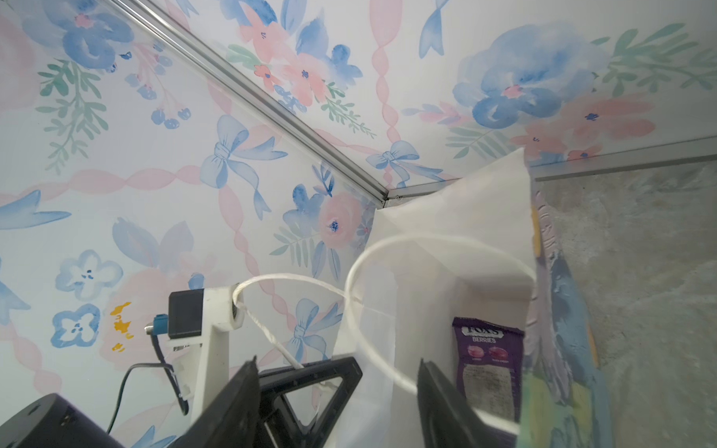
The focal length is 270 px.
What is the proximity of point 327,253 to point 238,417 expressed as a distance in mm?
601

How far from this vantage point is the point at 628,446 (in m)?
0.268

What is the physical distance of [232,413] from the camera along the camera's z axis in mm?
63

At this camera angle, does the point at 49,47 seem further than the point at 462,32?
Yes

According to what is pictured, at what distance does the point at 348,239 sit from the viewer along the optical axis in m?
0.703

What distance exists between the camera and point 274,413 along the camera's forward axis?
0.578 feet

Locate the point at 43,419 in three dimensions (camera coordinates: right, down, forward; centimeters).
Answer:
(-17.1, 9.9, 13.0)

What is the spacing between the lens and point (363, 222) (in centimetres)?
73.3

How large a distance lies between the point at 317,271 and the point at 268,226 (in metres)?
0.160

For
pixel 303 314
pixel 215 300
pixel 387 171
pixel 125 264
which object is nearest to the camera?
pixel 215 300

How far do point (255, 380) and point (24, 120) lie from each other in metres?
0.561

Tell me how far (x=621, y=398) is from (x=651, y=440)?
31 mm

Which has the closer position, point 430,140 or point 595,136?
point 595,136

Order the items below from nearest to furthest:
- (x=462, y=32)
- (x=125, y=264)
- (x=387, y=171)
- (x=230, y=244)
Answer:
(x=462, y=32) → (x=125, y=264) → (x=230, y=244) → (x=387, y=171)

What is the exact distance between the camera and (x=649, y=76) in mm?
304

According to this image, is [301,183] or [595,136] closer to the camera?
[595,136]

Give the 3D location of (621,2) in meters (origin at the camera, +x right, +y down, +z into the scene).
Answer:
(0.236, -0.187, 0.261)

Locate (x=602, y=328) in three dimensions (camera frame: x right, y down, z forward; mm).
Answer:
(268, 108, 314)

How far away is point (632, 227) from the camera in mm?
334

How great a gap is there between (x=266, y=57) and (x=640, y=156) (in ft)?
1.844

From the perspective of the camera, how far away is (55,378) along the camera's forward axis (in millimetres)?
356

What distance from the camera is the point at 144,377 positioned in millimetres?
426

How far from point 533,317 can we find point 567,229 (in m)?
0.360
